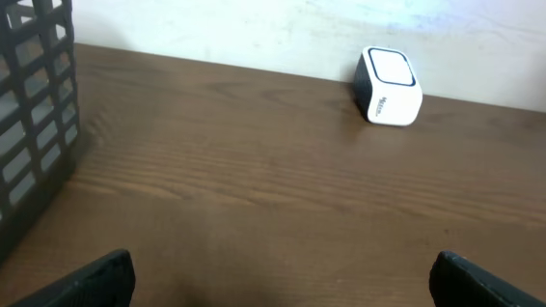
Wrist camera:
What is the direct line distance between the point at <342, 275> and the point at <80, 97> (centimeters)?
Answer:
40.0
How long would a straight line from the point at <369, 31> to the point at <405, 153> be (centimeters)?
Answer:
25.2
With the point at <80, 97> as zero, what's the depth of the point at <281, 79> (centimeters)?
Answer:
15.0
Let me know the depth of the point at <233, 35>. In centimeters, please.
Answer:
56.2
